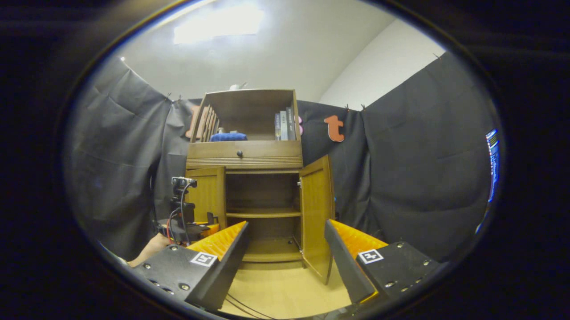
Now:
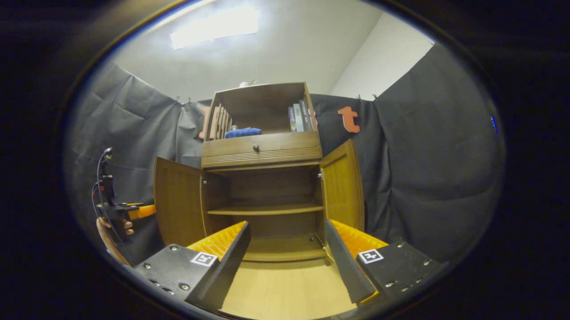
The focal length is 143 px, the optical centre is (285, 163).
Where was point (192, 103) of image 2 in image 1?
[182, 101]
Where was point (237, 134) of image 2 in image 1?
[222, 138]
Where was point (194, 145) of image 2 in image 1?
[180, 143]
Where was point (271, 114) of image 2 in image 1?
[258, 119]
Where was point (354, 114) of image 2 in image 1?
[340, 124]
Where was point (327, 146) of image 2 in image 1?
[308, 156]
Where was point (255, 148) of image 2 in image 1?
[239, 154]
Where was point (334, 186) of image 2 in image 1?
[310, 195]
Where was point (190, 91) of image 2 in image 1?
[182, 89]
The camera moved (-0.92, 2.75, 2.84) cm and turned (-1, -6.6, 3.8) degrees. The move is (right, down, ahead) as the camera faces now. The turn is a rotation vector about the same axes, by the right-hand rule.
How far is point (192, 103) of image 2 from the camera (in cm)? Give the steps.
Match in image 1: (182, 101)
Lens distortion: too large to triangulate
Depth by eye ≈ 104.7 cm
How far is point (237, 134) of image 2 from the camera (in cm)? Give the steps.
Match in image 1: (222, 138)
Lens distortion: too large to triangulate
Depth by eye ≈ 67.5 cm
